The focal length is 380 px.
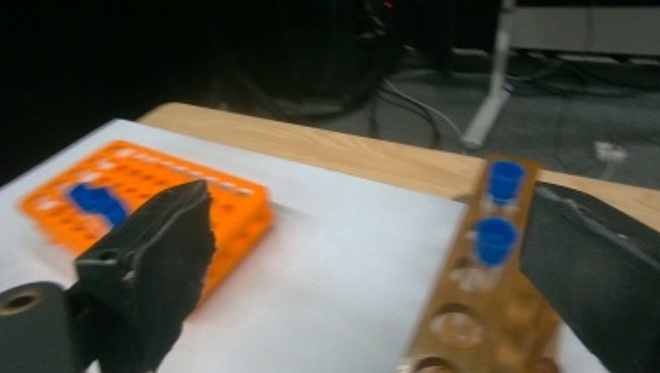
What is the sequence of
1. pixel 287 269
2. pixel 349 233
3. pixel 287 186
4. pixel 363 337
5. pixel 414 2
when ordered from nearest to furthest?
pixel 363 337 < pixel 287 269 < pixel 349 233 < pixel 287 186 < pixel 414 2

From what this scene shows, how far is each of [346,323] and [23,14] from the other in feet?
3.865

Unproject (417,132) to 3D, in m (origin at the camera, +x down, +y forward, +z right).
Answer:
(-0.227, 1.584, 0.368)

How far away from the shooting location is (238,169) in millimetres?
443

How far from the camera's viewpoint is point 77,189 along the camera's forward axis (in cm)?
25.4

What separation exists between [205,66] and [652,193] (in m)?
1.582

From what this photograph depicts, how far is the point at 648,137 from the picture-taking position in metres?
1.319

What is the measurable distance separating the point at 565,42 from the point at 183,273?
1.676 m

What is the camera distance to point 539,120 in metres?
1.501

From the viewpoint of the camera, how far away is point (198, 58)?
1553mm

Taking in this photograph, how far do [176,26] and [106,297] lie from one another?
160.0 cm

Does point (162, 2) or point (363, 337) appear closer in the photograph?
point (363, 337)

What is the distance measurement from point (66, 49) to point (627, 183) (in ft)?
5.723

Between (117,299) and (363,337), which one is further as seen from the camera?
(363,337)

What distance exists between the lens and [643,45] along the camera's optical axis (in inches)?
49.88

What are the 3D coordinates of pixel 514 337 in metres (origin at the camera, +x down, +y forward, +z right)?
(0.093, 0.234, 0.114)

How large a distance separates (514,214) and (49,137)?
48.82 inches

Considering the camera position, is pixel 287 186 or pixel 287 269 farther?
pixel 287 186

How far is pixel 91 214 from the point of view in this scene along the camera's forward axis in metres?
0.261

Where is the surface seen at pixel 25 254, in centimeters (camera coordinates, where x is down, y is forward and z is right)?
(7.0, 38.5, -31.4)

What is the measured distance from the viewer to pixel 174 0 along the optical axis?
138.6cm

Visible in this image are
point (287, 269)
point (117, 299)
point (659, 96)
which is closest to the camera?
point (117, 299)

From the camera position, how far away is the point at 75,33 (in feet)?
3.551
